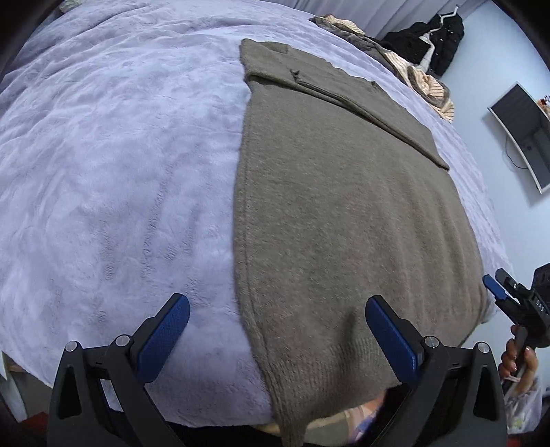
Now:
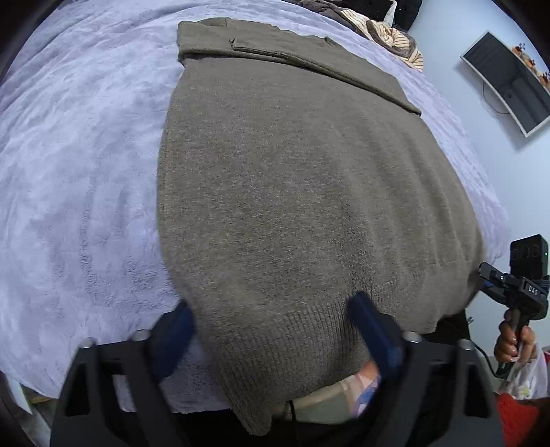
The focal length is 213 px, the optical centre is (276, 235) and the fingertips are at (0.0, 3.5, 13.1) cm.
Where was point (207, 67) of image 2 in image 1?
[274, 96]
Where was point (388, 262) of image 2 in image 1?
[416, 308]
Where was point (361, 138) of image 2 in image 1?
[403, 195]
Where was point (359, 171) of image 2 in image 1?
[401, 226]
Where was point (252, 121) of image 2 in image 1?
[321, 166]
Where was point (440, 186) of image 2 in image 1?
[460, 244]
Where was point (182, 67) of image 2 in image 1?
[248, 89]
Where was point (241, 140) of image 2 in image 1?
[314, 184]
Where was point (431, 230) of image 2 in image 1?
[448, 283]
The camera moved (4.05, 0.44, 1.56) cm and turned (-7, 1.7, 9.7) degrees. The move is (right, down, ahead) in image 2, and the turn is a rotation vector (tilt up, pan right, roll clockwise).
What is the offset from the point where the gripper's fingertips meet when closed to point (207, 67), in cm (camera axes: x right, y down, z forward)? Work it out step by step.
In image 1: (274, 96)
Lens distortion: too large to triangulate
Depth: about 16.9 cm
Right of the camera: about -7.5 cm
Down from the camera: about -18.2 cm
From the fingertips = (right, down, depth) - fingertips = (-7.5, -18.2, 16.9) - (0.0, 3.5, 13.1) = (-7.5, -21.7, 3.8) cm
Between the fingers? no
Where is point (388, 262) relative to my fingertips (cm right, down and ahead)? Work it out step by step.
In image 1: (416, 308)
Lens distortion: too large to triangulate
Depth: about 13.7 cm
Right of the camera: about 8.0 cm
Down from the camera: about 2.0 cm
From the fingertips = (right, down, depth) - fingertips = (8.0, 2.0, 13.7) - (0.0, 3.5, 13.1) = (8.0, -1.5, 0.6) cm
Between the fingers? no
